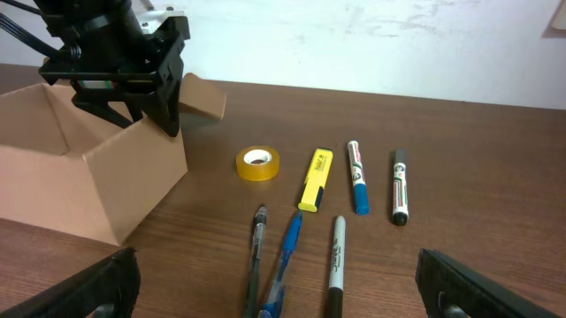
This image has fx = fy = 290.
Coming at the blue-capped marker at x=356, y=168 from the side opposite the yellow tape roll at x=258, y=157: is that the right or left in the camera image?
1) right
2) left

1) right

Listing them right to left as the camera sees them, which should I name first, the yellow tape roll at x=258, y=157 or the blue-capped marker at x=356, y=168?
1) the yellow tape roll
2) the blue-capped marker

2) the blue-capped marker

